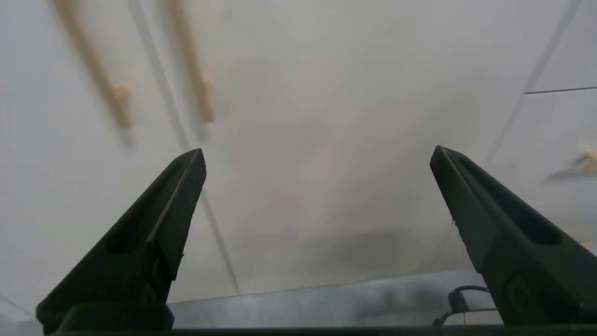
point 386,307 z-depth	72 centimeters
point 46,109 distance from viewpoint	29 centimeters
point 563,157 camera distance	44 centimeters
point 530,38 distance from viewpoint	30 centimeters
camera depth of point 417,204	48 centimeters
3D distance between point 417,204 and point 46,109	49 centimeters
